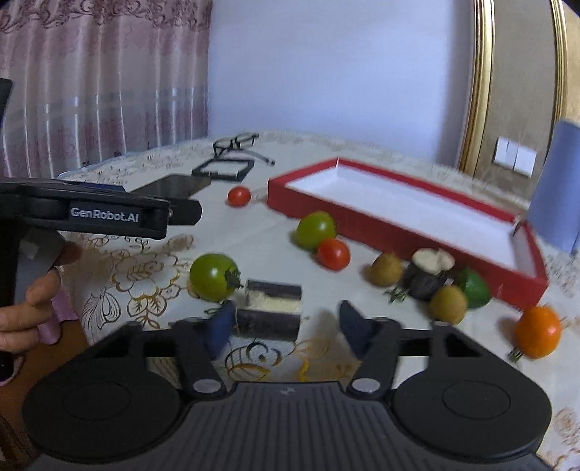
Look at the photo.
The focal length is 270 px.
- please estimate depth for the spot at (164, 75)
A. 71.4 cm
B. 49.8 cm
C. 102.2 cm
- C
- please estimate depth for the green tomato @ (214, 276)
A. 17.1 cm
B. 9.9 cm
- A
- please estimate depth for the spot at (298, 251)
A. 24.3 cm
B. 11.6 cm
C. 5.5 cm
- A
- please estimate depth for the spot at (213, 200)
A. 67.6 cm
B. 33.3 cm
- B
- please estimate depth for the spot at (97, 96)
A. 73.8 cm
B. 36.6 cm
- A
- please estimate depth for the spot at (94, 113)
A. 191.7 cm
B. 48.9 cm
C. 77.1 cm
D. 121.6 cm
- C
